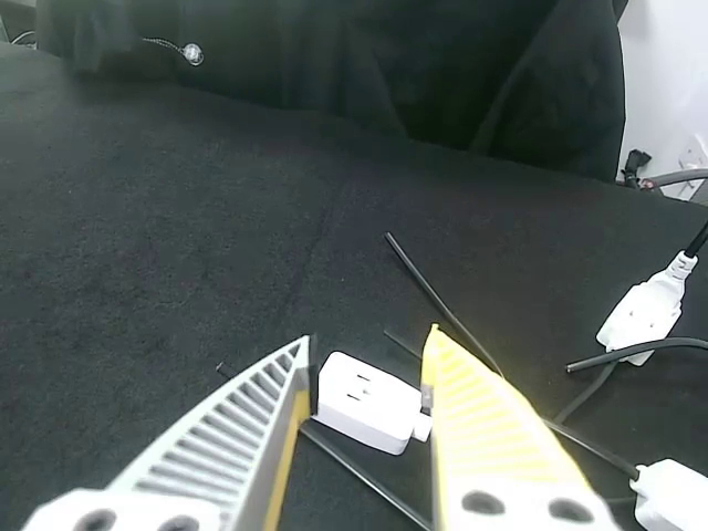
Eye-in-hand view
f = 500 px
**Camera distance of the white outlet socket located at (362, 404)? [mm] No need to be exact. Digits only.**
225

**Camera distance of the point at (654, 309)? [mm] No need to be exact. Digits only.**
289

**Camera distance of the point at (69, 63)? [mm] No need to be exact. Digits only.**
455

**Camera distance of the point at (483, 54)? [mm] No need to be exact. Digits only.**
433

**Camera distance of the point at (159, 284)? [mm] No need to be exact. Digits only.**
285

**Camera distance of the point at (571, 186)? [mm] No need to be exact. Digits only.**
414

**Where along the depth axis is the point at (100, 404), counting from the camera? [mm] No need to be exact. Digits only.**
232

